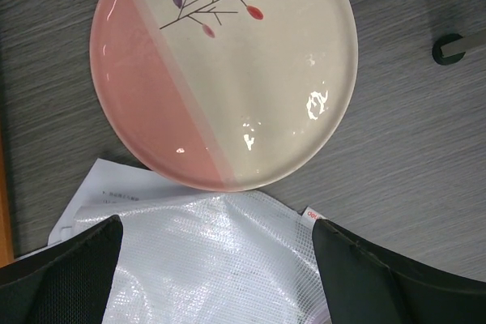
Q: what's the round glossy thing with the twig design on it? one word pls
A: Plate
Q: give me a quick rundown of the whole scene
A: A glazed pink and cream plate with a branch design sits at the top of a grey wood-grain surface. Below it is a shiny whitish mesh-textured sheet or bag, with a pale flat piece by its upper left. Two dark gripper fingers come in from the bottom corners, and a small round black thing with a greyish bar is at the upper right.
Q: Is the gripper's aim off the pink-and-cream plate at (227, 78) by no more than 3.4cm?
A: Yep.
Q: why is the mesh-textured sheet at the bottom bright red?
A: It isn't red, the mesh-textured sheet is whitish.
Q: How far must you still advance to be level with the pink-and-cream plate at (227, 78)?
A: Approx. 15.1cm.
